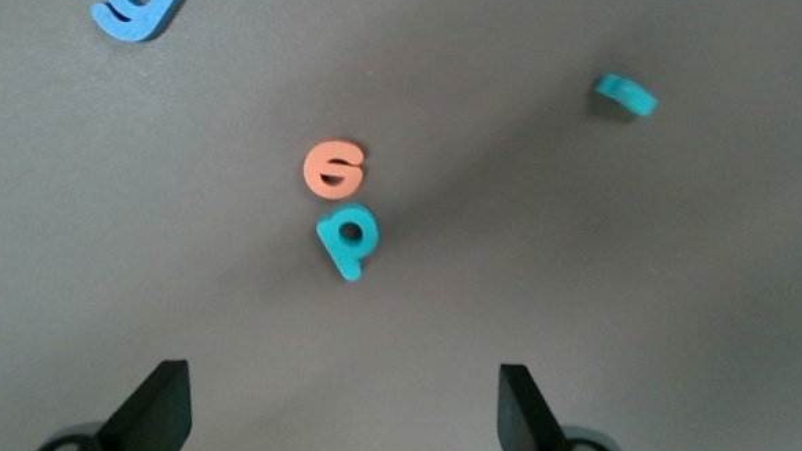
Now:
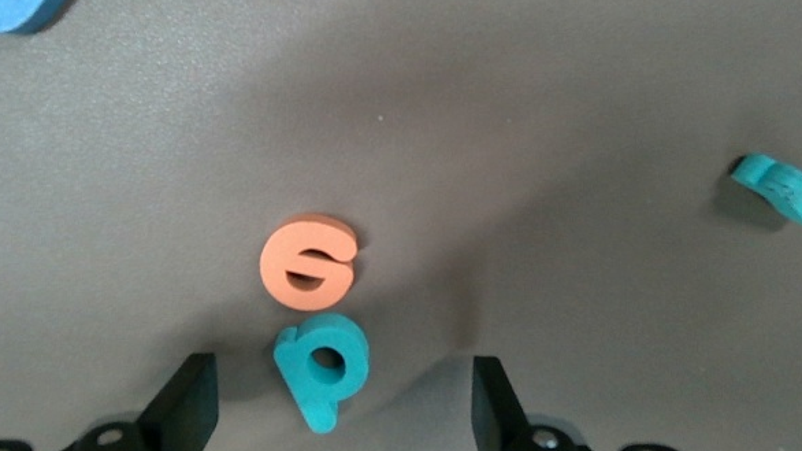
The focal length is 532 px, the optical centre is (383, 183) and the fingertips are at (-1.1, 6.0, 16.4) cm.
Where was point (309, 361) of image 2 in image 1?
[339, 233]
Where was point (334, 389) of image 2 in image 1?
[357, 250]
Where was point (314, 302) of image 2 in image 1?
[339, 193]
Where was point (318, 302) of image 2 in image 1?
[341, 192]
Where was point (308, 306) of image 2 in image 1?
[336, 196]
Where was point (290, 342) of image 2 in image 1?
[326, 220]
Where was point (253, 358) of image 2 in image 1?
[303, 235]
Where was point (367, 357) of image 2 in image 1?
[376, 227]
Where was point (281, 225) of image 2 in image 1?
[314, 145]
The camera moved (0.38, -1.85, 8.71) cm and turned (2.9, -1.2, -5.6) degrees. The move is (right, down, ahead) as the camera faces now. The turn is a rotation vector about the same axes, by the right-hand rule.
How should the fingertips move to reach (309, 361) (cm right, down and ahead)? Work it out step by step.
Match in image 1: (339, 233)
Lens distortion: small
With the camera's turn undone = (339, 233) rotated by (-2.9, 1.2, 5.6) degrees = (344, 256)
Parallax in y = 256 - 361 = -105 px
Pixels from centre = 256 - 183 = 73 px
Depth = (focal length * move down - pixels from centre * move ahead) / parallax = (532 * (-1.85) - 73 * 8.71) / (-105) = (-984.2 - 635.83) / (-105) = -1620.03 / (-105) = 15.4 cm
Right of the camera = (x - centre x) * depth / focal length = (309 - 383) * 15.4 / 532 = -2.1 cm
Down from the camera = (y - centre y) * depth / focal length = (361 - 183) * 15.4 / 532 = 5.2 cm
Offset = (right, down, depth) - fingertips = (-2.1, 5.2, 15.4) - (-1.1, 6.0, 16.4) = (-1.0, -0.8, -1.0) cm
If I closed now, would that point be between the fingertips? yes
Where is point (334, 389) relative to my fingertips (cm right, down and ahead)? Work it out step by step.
Match in image 1: (357, 250)
Lens distortion: small
With the camera's turn undone = (357, 250) rotated by (-2.9, 1.2, 5.6) degrees = (360, 275)
Parallax in y = 275 - 389 = -114 px
Pixels from centre = 275 - 183 = 92 px
Depth = (focal length * move down - pixels from centre * move ahead) / parallax = (532 * (-1.85) - 92 * 8.71) / (-114) = (-984.2 - 801.32) / (-114) = -1785.52 / (-114) = 15.7 cm
Right of the camera = (x - centre x) * depth / focal length = (334 - 383) * 15.7 / 532 = -1.4 cm
Down from the camera = (y - centre y) * depth / focal length = (389 - 183) * 15.7 / 532 = 6.1 cm
Offset = (right, down, depth) - fingertips = (-1.4, 6.1, 15.7) - (-1.1, 6.0, 16.4) = (-0.3, 0.1, -0.7) cm
If I closed now, would that point be between the fingertips? yes
